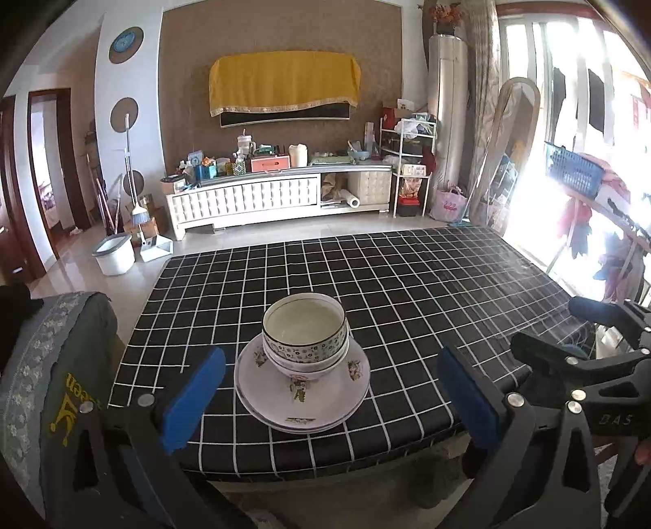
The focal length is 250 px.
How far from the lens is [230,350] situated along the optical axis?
38.7cm

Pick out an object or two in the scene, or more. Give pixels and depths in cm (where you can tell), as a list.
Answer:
- long white cabinet [252,199]: 167.6 cm
- black checked cloth [427,285]: 54.0 cm
- blue basket [573,167]
- grey-green cover [61,366]
- white bucket [113,254]

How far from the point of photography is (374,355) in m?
0.39

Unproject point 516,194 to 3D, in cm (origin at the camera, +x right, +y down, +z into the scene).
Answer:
(193.2, -80.7, 194.3)

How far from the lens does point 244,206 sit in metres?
1.68

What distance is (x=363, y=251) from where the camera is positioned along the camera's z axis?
66.3 centimetres

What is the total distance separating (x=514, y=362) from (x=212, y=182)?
181.2 centimetres

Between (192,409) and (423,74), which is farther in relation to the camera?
(423,74)

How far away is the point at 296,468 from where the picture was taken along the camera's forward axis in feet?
0.77

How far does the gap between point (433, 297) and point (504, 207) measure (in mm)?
2441

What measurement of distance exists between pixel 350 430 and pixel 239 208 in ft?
5.58

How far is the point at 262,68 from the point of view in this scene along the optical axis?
53.03 inches

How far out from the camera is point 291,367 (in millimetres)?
269

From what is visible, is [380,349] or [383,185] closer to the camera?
[380,349]

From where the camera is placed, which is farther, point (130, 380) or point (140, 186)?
point (140, 186)

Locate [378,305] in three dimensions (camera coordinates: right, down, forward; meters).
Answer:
(0.098, 0.065, 0.486)

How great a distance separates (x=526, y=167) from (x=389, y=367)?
2.64 m

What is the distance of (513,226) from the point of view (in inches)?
68.00
